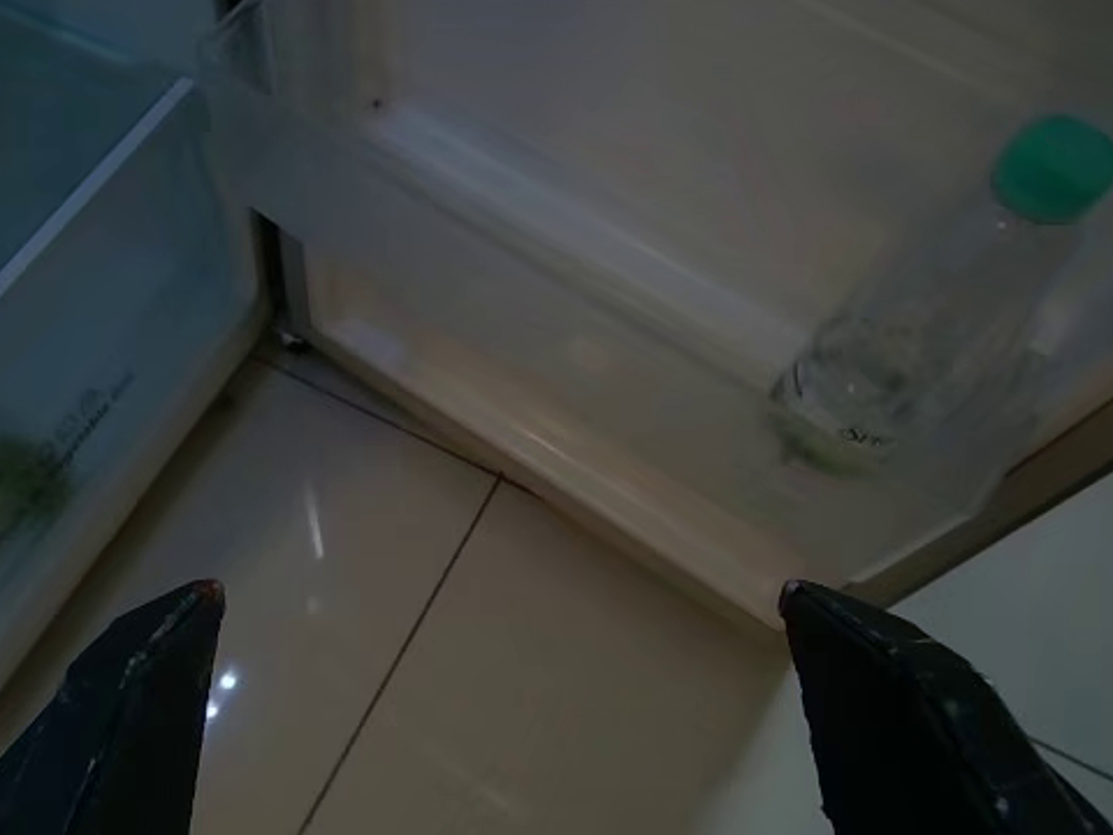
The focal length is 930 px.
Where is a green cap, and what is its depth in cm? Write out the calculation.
Position in the image: (1060, 165)
Edge pixels: (1019, 133), (1091, 205)
Size in the image = sqrt((1091 - 1019)**2 + (205 - 133)**2) = 102 px
Physical size ~ 3.2 cm
Depth = focal length * physical size / size in the image = 930 * 3.2 / 102 = 29.2 cm
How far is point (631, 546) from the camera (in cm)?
79.2
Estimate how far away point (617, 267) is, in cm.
53.0
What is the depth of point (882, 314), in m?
0.372
